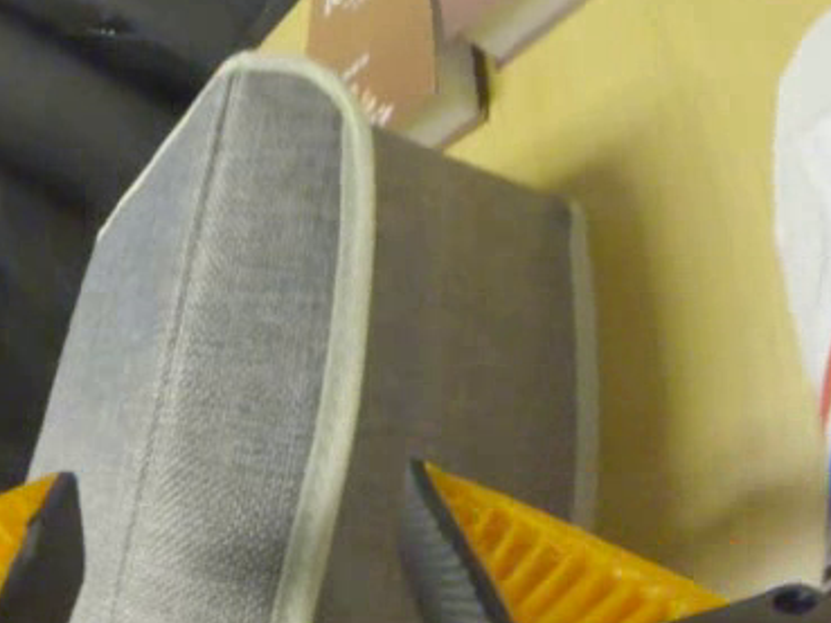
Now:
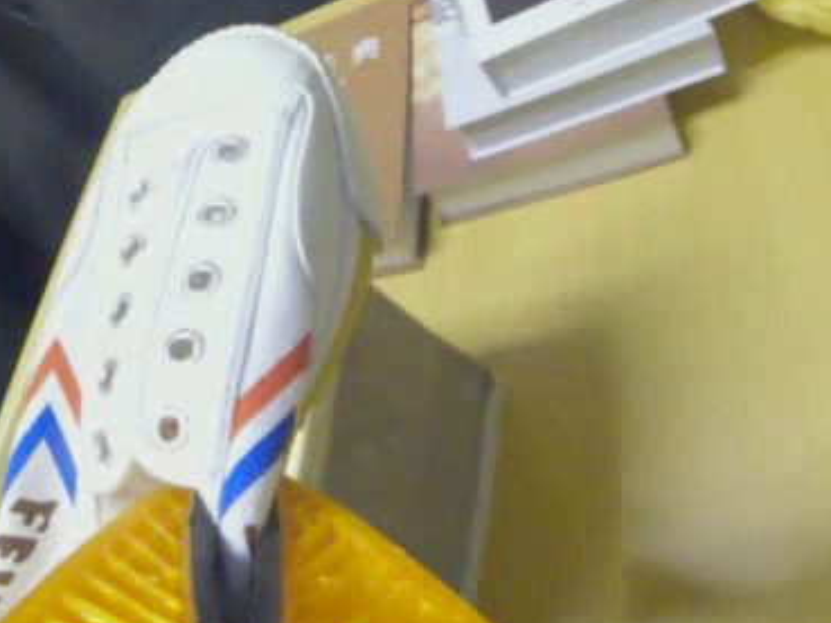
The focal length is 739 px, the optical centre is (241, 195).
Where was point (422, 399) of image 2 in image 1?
[436, 214]
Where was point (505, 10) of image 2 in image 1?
out of view
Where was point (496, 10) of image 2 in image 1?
out of view
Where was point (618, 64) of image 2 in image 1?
out of view
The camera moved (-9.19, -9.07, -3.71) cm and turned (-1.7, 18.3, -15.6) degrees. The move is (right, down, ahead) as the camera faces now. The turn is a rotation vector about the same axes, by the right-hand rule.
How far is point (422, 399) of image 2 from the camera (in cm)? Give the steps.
Same point in image 1: (436, 214)
Lens distortion: too large to triangulate
Depth by eye ≈ 29.1 cm
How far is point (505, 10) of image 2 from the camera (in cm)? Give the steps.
Same point in image 1: out of view, so can't triangulate
Depth by eye ≈ 37.9 cm
